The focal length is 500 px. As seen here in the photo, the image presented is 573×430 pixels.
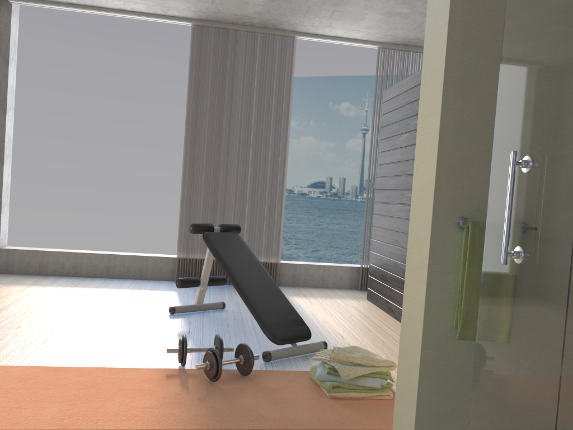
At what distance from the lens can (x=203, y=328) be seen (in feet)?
11.9

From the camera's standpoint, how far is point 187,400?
2365 mm

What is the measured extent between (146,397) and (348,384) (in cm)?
99

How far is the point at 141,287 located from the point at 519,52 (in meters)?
4.27

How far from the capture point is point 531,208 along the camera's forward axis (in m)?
1.28

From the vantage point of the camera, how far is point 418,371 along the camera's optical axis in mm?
1809

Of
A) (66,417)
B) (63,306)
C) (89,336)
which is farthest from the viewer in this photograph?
(63,306)

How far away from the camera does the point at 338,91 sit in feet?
116

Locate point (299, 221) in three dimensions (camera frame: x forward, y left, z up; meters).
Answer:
(36.42, -0.97, -0.47)

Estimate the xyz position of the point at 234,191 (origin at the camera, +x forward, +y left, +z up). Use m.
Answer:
(5.34, 0.56, 0.26)

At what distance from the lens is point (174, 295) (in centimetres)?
467

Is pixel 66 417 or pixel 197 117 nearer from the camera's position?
pixel 66 417

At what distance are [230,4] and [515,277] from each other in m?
4.13

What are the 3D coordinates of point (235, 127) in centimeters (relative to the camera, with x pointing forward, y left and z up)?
(531, 55, 93)

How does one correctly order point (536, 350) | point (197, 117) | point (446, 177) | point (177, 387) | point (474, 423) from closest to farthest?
point (536, 350) → point (474, 423) → point (446, 177) → point (177, 387) → point (197, 117)

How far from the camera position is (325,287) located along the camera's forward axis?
18.4 ft

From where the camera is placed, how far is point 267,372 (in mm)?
2817

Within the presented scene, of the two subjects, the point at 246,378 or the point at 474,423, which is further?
the point at 246,378

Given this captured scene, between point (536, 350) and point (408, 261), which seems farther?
point (408, 261)

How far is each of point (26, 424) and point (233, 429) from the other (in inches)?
33.0

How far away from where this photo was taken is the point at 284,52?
17.5ft

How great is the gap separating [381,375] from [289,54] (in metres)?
3.84

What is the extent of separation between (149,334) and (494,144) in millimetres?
2662
